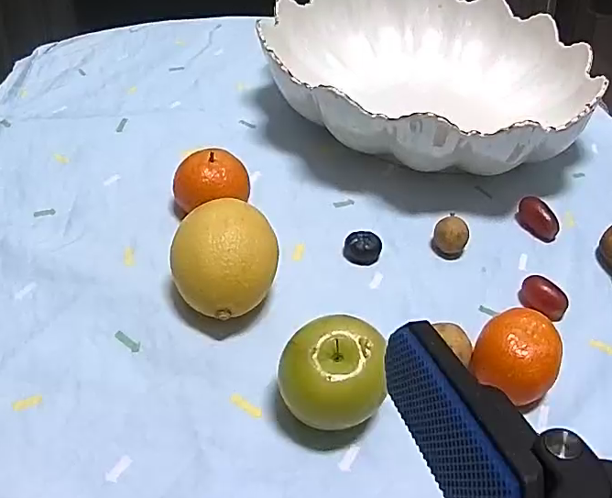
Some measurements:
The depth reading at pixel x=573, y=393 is 10.1 in.
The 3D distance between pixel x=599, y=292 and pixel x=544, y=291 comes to 2.0 in.
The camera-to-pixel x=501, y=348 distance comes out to 9.5 in.
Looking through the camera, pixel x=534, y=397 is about 9.4 in away.
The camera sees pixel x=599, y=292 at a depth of 12.2 in.
